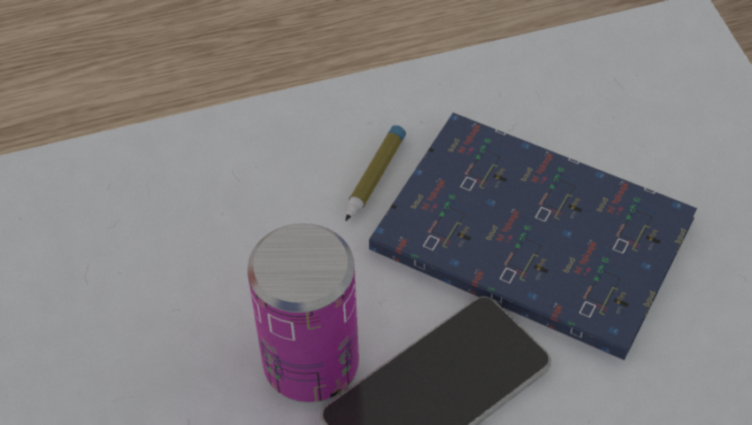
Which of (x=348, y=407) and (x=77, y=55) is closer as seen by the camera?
(x=348, y=407)

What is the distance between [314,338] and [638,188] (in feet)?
0.972

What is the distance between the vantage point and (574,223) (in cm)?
96.5

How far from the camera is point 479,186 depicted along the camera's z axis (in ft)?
3.235

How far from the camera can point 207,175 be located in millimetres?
1012

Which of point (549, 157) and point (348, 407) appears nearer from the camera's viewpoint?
point (348, 407)

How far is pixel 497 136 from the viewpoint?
1014 mm

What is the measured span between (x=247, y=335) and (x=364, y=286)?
0.090m

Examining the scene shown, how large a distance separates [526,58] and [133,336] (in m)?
0.390

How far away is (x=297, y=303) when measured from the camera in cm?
79.8

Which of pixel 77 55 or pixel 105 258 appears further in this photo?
pixel 77 55

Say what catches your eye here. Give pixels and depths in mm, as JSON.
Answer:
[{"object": "marker", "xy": [375, 170], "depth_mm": 997}, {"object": "book", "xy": [536, 233], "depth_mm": 960}]

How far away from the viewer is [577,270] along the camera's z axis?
0.940 metres

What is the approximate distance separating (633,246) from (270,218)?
0.265 meters

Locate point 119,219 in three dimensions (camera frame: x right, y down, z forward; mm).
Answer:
(-191, 5, 989)

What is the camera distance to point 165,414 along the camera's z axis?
2.925ft

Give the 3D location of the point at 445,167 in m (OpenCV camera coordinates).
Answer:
(0.052, -0.034, 0.997)

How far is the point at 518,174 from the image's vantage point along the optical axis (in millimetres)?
992
